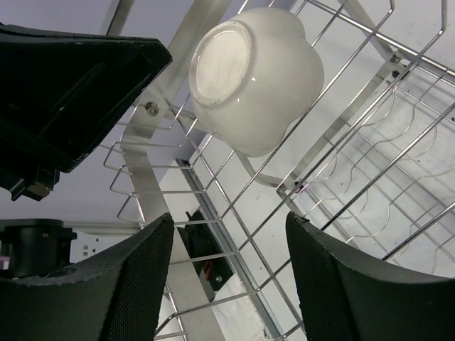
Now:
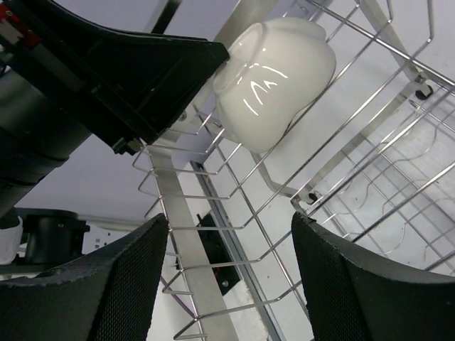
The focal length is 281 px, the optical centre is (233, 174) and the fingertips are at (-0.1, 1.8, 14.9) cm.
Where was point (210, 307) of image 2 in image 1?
[190, 303]
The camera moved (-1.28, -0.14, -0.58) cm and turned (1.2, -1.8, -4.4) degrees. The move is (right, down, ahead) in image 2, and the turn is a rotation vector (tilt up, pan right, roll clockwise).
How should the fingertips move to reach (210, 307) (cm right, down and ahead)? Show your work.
Match in image 1: (190, 303)
Lens distortion: small
Without the rotation = (190, 303) rotated by (-1.2, 1.8, 4.4) degrees = (189, 306)
Shift in x = 189 - 210 = -21 px
Pixels from centre = 189 - 233 = -44 px
Depth = (focal length * move right - pixels from centre * move ahead) / shift = (281 * (-1.28) - (-44) * (-0.58)) / (-21) = (-359.68 - 25.52) / (-21) = -385.2 / (-21) = 18.3 cm
Right of the camera = (x - centre x) * depth / focal length = (210 - 233) * 18.3 / 281 = -1.5 cm
Down from the camera = (y - centre y) * depth / focal length = (307 - 174) * 18.3 / 281 = 8.7 cm
From the fingertips = (right, down, depth) - fingertips = (-1.5, 8.7, 18.3) - (-0.1, 1.8, 14.9) = (-1.4, 6.9, 3.4) cm
Between the fingers? no
